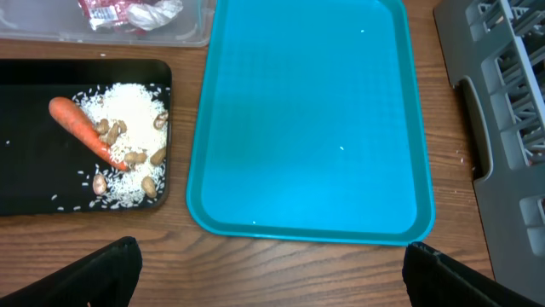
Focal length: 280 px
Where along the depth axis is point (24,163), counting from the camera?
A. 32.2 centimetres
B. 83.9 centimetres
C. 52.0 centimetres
A
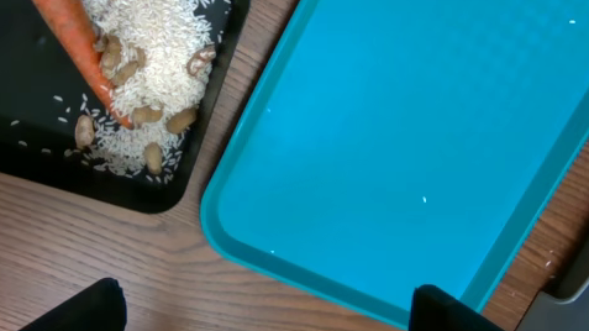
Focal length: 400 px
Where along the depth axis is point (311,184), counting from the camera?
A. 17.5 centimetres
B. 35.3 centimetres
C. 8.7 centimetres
B
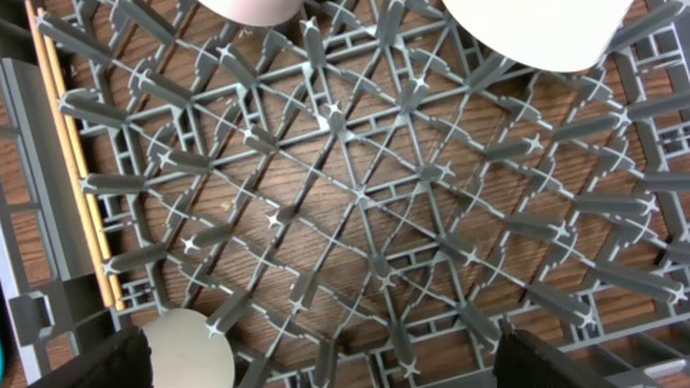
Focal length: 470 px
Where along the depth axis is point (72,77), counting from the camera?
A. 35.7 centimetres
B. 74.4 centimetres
A
